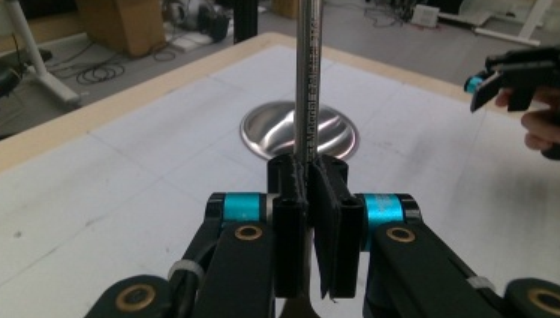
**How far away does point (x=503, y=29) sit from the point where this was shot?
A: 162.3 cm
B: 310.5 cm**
B: 310.5 cm

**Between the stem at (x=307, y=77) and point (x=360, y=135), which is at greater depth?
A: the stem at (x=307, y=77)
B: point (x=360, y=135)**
B: point (x=360, y=135)

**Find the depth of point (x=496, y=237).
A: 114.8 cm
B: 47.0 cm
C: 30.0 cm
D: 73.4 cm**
C: 30.0 cm

